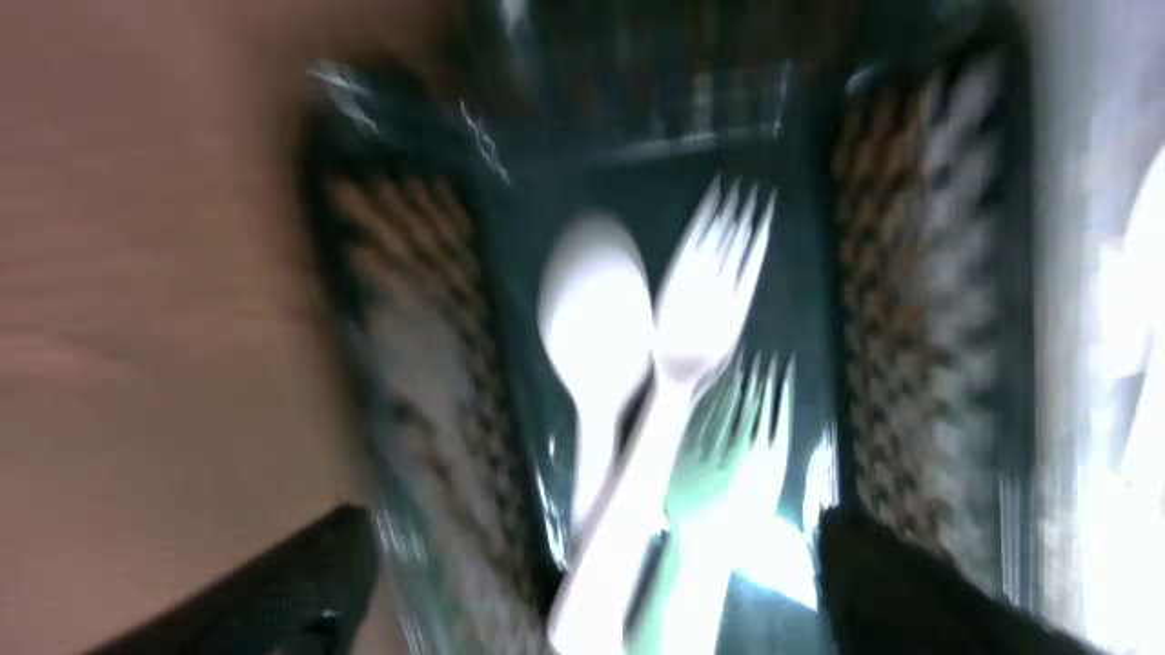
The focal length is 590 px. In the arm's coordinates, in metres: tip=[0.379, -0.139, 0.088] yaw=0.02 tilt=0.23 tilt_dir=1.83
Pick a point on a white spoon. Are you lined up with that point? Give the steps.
White spoon: at (596, 324)
Going straight down, the gripper lands at: (601, 365)
Gap right in the picture ~ -0.002 m
Gap up in the picture ~ 0.013 m
Picture right, in the arm's axes = (cos(yaw), sin(yaw)) = (cos(0.02), sin(0.02)) = (1.000, 0.020)
Picture up, in the arm's axes = (-sin(yaw), cos(yaw)) = (-0.020, 1.000)
Move = gap right * picture right + gap up * picture up = -0.002 * (1.000, 0.020) + 0.013 * (-0.020, 1.000) = (-0.002, 0.013) m
Goal = tip + move = (0.379, -0.139) + (-0.002, 0.013) = (0.377, -0.126) m
Distance to move = sqrt((-0.002)**2 + 0.013**2) = 0.013 m
Lined up (within 0.02 m)? 0.013 < 0.02, so yes
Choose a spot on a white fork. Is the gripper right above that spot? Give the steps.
White fork: at (718, 261)
Going straight down, the gripper lands at: (601, 365)
Gap right in the picture ~ 0.036 m
Gap up in the picture ~ 0.033 m
Picture right, in the arm's axes = (cos(yaw), sin(yaw)) = (cos(0.02), sin(0.02)) = (1.000, 0.020)
Picture up, in the arm's axes = (-sin(yaw), cos(yaw)) = (-0.020, 1.000)
Move = gap right * picture right + gap up * picture up = 0.036 * (1.000, 0.020) + 0.033 * (-0.020, 1.000) = (0.035, 0.034) m
Goal = tip + move = (0.379, -0.139) + (0.035, 0.034) = (0.414, -0.105) m
Distance to move = sqrt(0.035**2 + 0.034**2) = 0.049 m
Lined up (within 0.02 m)? 0.049 >= 0.02, so no
